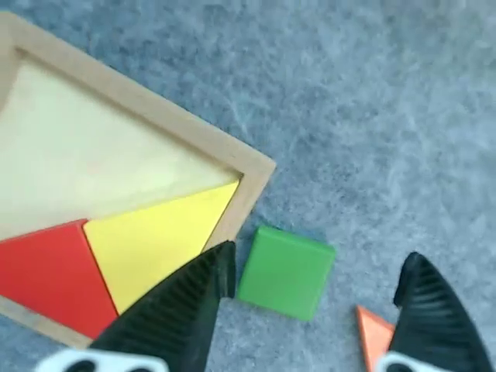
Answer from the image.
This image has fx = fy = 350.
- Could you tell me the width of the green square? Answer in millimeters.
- Something like 36 millimeters.
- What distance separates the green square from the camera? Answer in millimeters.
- I'd say 152 millimeters.
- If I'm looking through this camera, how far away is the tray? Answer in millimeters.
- 145 millimeters from the camera.
